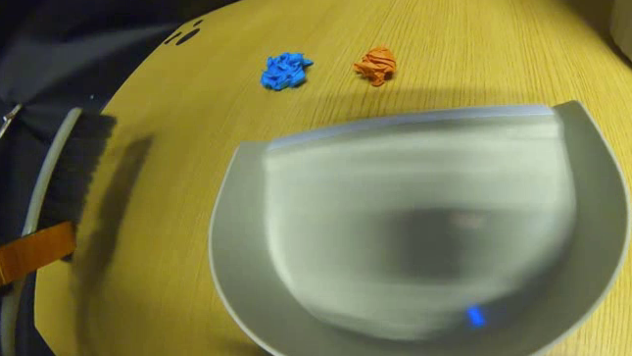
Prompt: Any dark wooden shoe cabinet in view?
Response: No

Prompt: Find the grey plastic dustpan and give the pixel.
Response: (417, 227)

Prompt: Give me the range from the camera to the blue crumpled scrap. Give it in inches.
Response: ~10 in

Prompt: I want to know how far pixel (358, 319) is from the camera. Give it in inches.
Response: ~5 in

